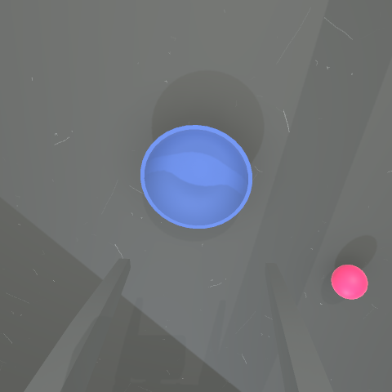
Question: What is the distance between the camera and the ball at <349, 282>, in millimetres? Digits only.
Answer: 267

Question: Find the distance between the bowl at <196, 177> and the camera. Report lengths in millimetres. Digits only.
Answer: 260

Question: How far apart, point to point, are the ball at <349, 282> and the bowl at <196, 177>, in millimetres? Digits only.
Answer: 159

Question: how far apart point <144, 389> and point <137, 202>
Report lengths in millimetres. Digits only.
Answer: 261

Question: Point <137, 202> nearer to the lens than point <144, 389>?
Answer: yes

Question: Which of point <297, 240> and point <363, 361> is the camera farther from?
Answer: point <363, 361>

Question: Judging by depth only, is point <80, 104> nearer to the viewer than point <116, 339>?
Answer: yes

Question: Tell me the distance from the viewpoint to point <27, 126>. Report lengths in millimetres. Digits only.
Answer: 258

